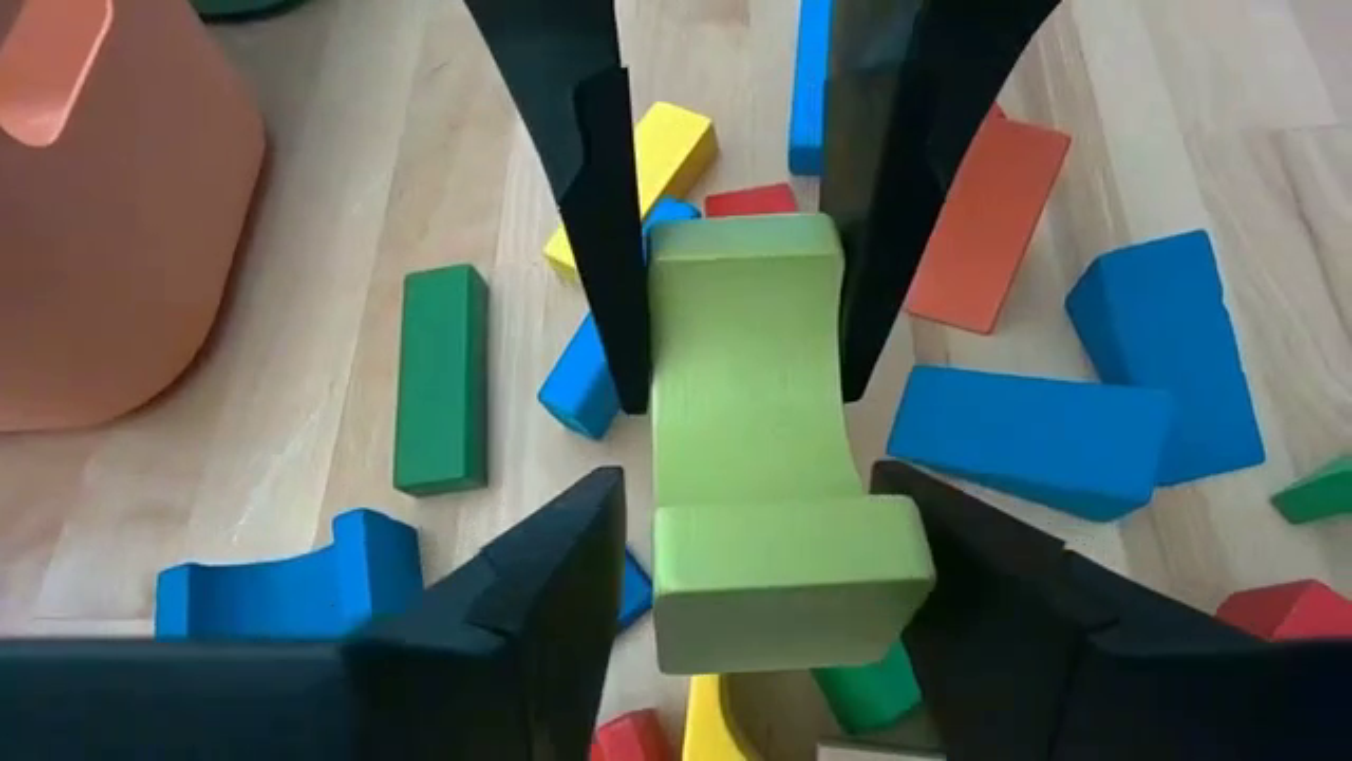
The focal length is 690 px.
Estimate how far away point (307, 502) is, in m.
0.22
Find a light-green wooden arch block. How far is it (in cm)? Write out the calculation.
Location: (755, 432)
Opposite edges: (779, 214), (797, 668)
Size in the image = √((797 - 779)² + (668 - 214)²) = 454 px
Real size ≈ 6.4 cm
Depth = focal length × real size / size in the image = 690 × 6.4 / 454 = 9.7 cm
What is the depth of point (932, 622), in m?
0.09
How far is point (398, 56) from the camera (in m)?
0.29
